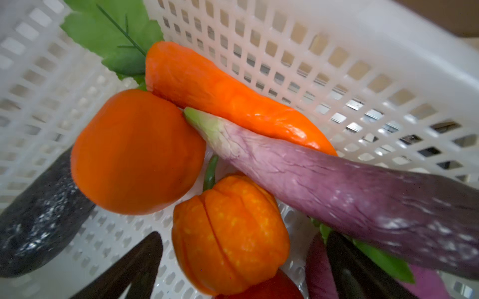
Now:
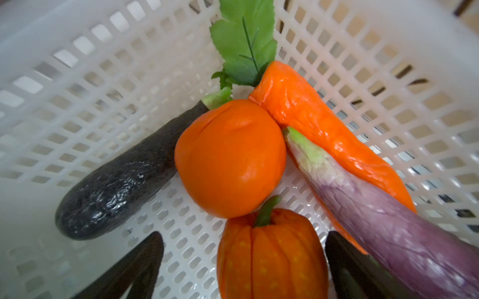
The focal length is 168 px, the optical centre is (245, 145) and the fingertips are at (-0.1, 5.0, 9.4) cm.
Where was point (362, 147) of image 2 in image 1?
[261, 99]
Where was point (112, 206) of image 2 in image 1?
[37, 233]
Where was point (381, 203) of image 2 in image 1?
[274, 163]
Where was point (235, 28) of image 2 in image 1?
[94, 18]
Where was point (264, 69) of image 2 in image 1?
[147, 53]
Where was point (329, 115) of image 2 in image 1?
[222, 78]
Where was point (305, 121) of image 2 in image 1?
[197, 93]
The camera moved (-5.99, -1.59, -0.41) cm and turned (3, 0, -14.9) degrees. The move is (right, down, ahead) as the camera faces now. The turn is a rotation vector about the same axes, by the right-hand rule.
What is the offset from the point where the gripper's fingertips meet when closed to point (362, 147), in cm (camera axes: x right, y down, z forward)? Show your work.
Match in image 1: (261, 99)
Lens distortion: small
Without the rotation = (261, 99) rotated by (-3, 0, 14.9) degrees = (271, 114)
Shift in x = 271 - 362 = -91 px
Pixels from centre = 271 - 245 = 26 px
Depth = (focal length · move right - pixels from centre · move ahead) / shift = (168 · (-5.99) - 26 · (-0.41)) / (-91) = (-1006.32 - (-10.66)) / (-91) = -995.66 / (-91) = 10.9 cm
Right of the camera = (x - centre x) · depth / focal length = (362 - 245) · 10.9 / 168 = 7.6 cm
Down from the camera = (y - centre y) · depth / focal length = (147 - 145) · 10.9 / 168 = 0.1 cm
From the fingertips = (right, down, depth) - fingertips = (7.6, 0.1, 10.9) - (-0.1, 5.0, 9.4) = (7.7, -4.9, 1.5) cm
Would the fingertips close on that exact spot? no
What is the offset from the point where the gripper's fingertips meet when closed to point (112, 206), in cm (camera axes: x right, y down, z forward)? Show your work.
Match in image 1: (37, 233)
Lens distortion: small
Without the rotation = (37, 233) rotated by (-3, 0, 14.9) degrees = (16, 186)
Shift in x = 16 - 112 = -96 px
Pixels from centre = 16 - 245 = -229 px
Depth = (focal length · move right - pixels from centre · move ahead) / shift = (168 · (-5.99) - (-229) · (-0.41)) / (-96) = (-1006.32 - 93.89) / (-96) = -1100.21 / (-96) = 11.5 cm
Right of the camera ≈ -9.1 cm
Down from the camera ≈ 3.9 cm
From the fingertips = (right, down, depth) - fingertips = (-9.1, 3.9, 11.5) - (-0.1, 5.0, 9.4) = (-9.0, -1.1, 2.1) cm
Would the fingertips close on that exact spot? no
